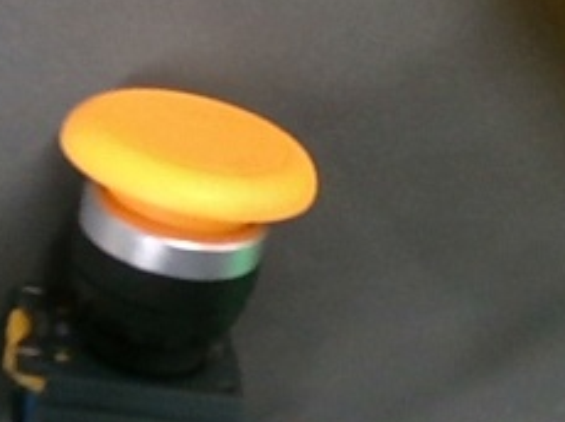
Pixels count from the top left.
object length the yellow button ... 38 millimeters
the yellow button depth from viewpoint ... 133 millimeters
